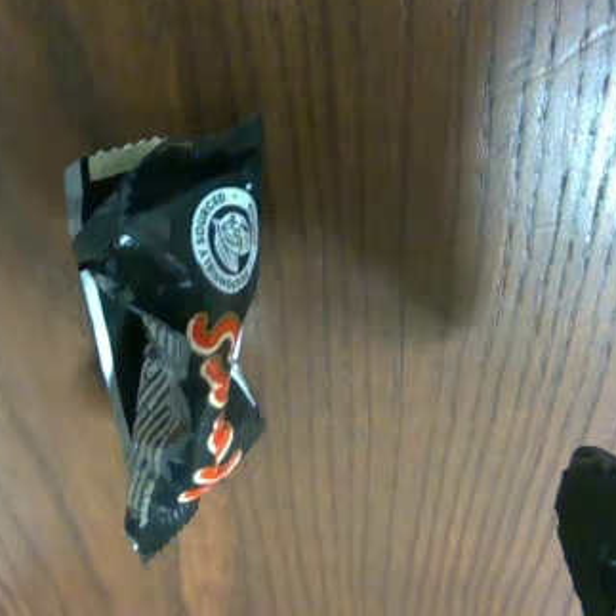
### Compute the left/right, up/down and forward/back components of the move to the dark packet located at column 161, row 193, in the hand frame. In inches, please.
left by 0.5, up by 1.8 and forward by 0.4

